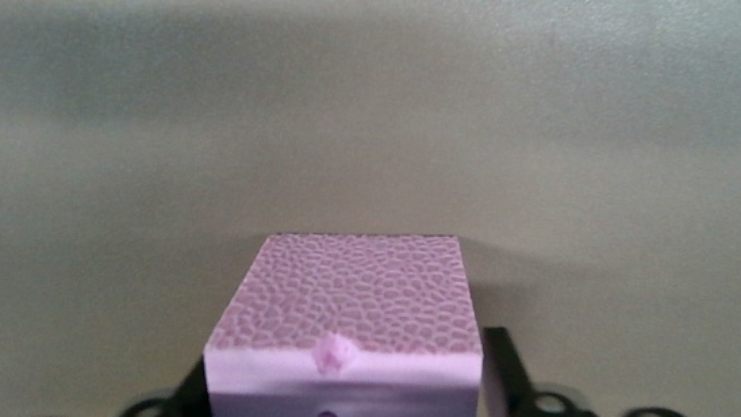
(1) Report the depth value at the pink block.
Solution: 0.111 m
